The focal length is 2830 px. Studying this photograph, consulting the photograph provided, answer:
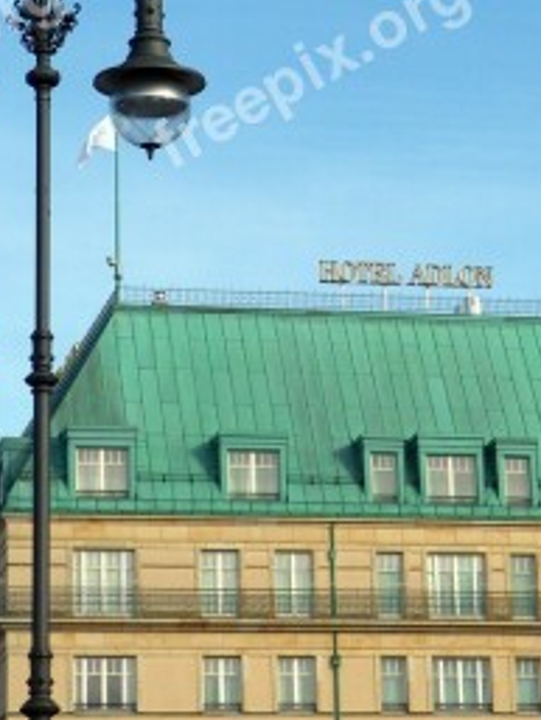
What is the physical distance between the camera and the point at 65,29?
23507mm

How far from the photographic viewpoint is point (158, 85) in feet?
75.2

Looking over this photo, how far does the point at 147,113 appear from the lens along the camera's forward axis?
23.0 meters

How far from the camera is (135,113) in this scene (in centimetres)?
2303

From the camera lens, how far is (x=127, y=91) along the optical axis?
22.9 metres

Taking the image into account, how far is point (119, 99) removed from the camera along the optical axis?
22969 millimetres

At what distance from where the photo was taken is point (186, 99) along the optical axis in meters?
23.0

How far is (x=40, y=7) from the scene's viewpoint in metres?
23.2

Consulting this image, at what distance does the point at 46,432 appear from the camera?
22575mm
